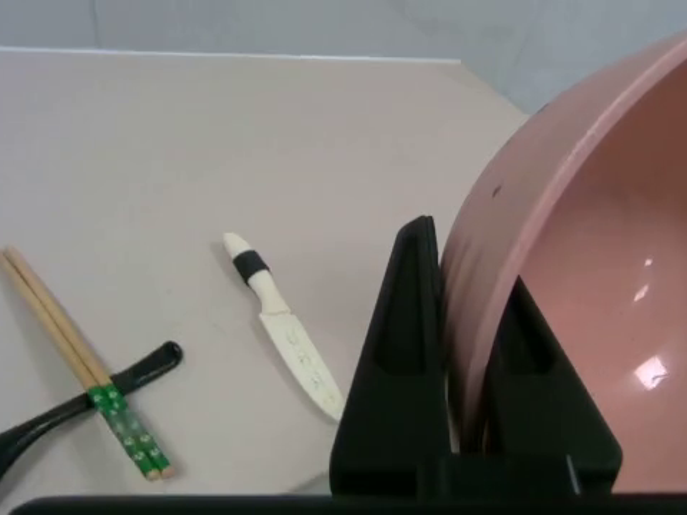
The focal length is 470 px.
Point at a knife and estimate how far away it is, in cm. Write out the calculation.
Location: (285, 332)
Endpoints: (267, 335), (297, 317)
Span in pixels = sqrt((297 - 267)^2 + (335 - 317)^2) = 35 px
True span ≈ 2.8 cm
Distance from the camera = focal length * true span / span in pixels = 470 * 2.8 / 35 = 37.6 cm
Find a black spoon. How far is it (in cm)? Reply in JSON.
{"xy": [43, 421], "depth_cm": 26.9}
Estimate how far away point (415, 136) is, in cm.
70.0
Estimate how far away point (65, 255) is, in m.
0.382
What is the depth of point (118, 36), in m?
0.599
